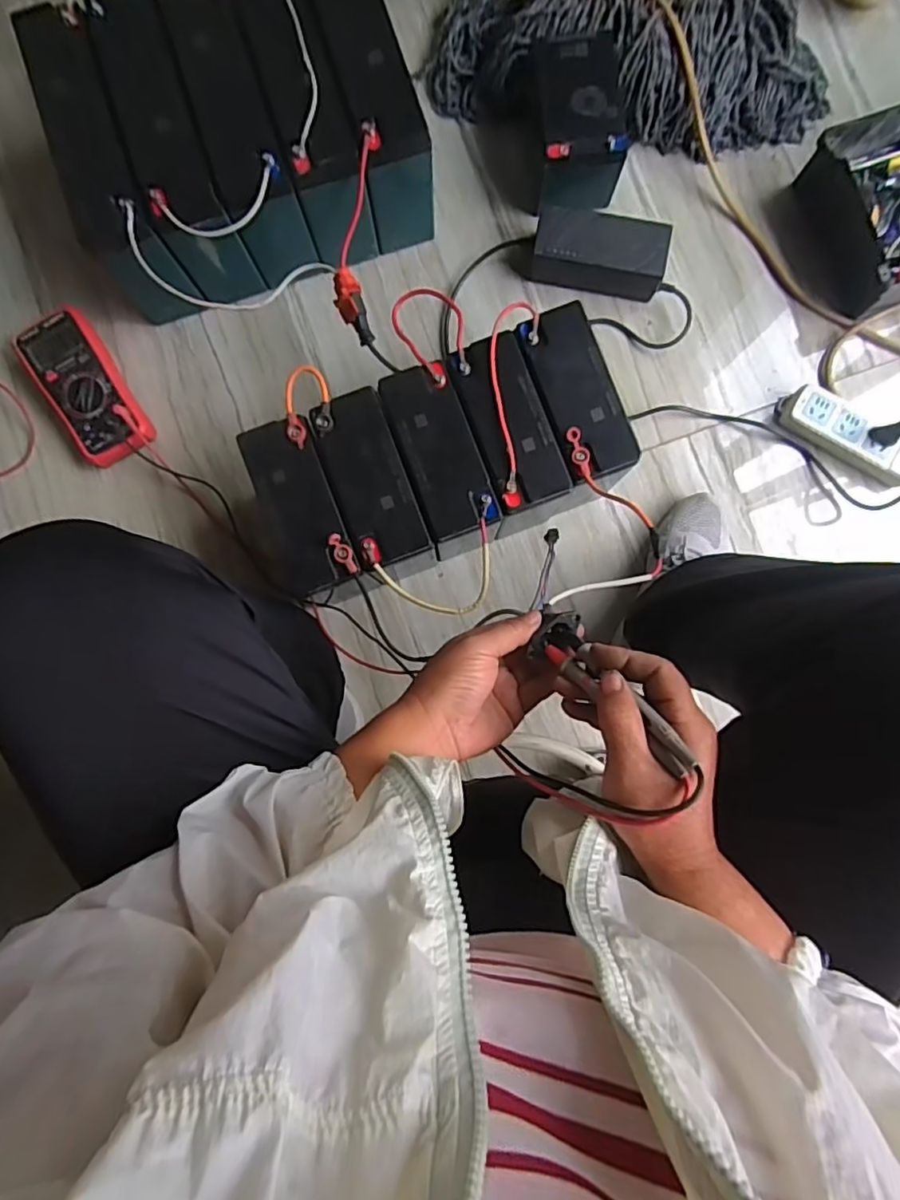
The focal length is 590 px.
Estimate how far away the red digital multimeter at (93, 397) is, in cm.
74.6
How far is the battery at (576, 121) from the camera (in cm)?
75.2
